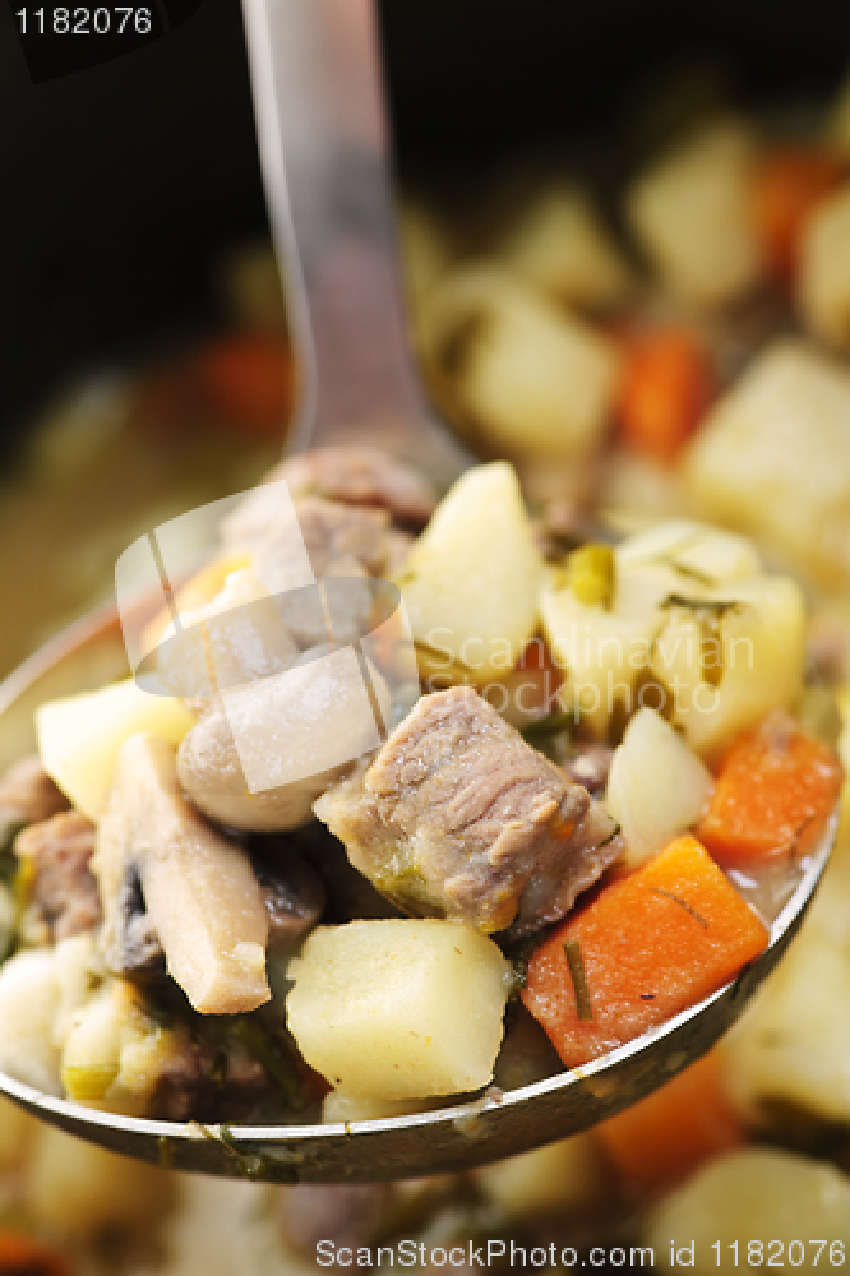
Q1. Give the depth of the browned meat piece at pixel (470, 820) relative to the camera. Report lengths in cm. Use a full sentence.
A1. The range from the camera to the browned meat piece at pixel (470, 820) is 18.3cm.

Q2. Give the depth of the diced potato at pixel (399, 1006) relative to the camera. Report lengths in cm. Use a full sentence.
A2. The range from the camera to the diced potato at pixel (399, 1006) is 18.3cm.

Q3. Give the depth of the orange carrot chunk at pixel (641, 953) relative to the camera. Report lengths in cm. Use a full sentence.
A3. The range from the camera to the orange carrot chunk at pixel (641, 953) is 19.2cm.

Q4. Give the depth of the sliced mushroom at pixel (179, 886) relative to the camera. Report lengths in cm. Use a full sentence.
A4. The range from the camera to the sliced mushroom at pixel (179, 886) is 18.9cm.

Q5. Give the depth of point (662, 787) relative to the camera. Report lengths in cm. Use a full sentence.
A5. The range from the camera to point (662, 787) is 20.0cm.

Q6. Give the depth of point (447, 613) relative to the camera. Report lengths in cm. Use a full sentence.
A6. The range from the camera to point (447, 613) is 20.7cm.

